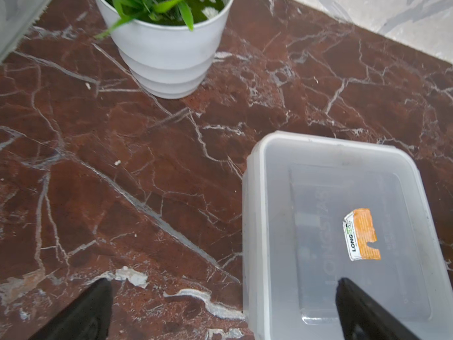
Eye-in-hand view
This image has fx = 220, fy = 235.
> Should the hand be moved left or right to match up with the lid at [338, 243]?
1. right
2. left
1
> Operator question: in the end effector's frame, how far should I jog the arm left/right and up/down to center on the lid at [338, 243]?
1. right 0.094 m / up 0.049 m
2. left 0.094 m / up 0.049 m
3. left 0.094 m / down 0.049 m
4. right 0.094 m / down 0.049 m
4
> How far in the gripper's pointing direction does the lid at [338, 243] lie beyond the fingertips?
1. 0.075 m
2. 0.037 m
1
